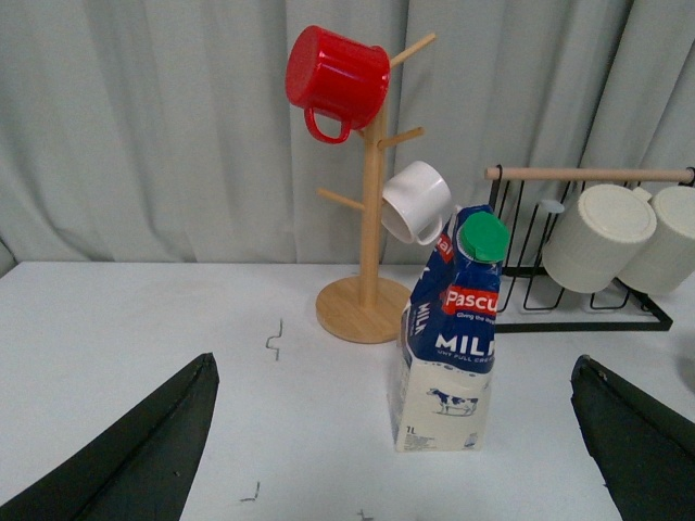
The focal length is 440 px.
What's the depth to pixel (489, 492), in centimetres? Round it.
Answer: ~35 cm
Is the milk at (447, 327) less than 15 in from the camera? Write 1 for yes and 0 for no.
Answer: 1
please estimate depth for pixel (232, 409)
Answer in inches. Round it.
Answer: ~16 in
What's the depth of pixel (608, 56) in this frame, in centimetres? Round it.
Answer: ~48 cm
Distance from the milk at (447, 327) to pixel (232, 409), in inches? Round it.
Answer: ~9 in
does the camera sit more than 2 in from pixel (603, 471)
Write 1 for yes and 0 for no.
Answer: 1
